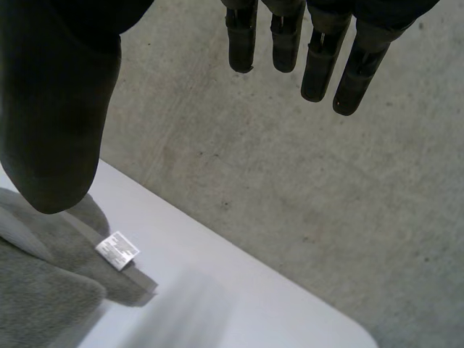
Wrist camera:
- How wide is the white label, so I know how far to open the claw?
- approx. 44 mm
